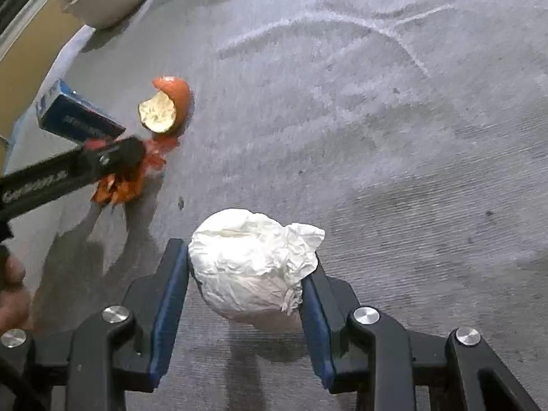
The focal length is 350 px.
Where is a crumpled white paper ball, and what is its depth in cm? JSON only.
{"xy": [253, 268], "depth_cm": 9.8}
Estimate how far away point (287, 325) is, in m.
0.111
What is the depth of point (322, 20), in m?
0.241
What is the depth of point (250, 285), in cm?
9.6
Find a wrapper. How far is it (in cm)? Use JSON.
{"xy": [123, 185], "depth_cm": 22.7}
